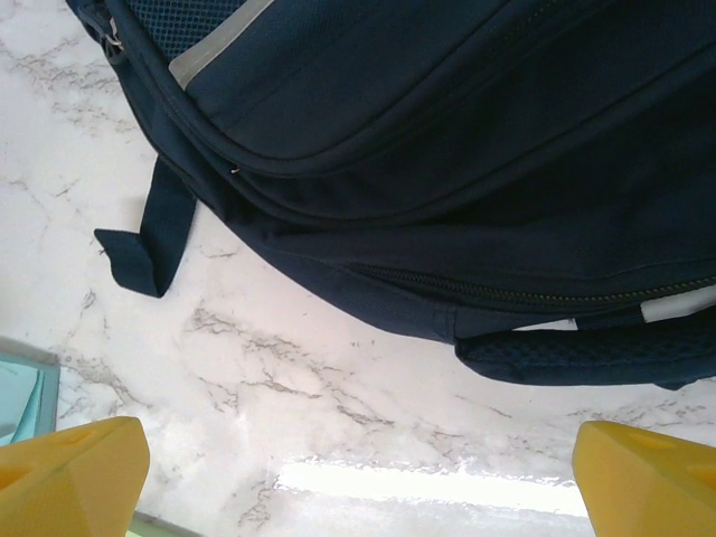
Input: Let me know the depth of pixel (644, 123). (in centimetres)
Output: Pixel (644, 123) is at a depth of 13.3 centimetres.
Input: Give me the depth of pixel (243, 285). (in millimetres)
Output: From the lens, pixel (243, 285) is about 237 millimetres away.
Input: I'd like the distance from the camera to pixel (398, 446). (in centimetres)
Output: Pixel (398, 446) sits 21.2 centimetres from the camera.
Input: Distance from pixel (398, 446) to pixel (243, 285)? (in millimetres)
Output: The distance from pixel (243, 285) to pixel (398, 446) is 115 millimetres.
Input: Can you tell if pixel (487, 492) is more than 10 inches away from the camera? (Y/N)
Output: N
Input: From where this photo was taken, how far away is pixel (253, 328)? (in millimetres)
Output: The z-distance from the camera to pixel (253, 328) is 236 millimetres.
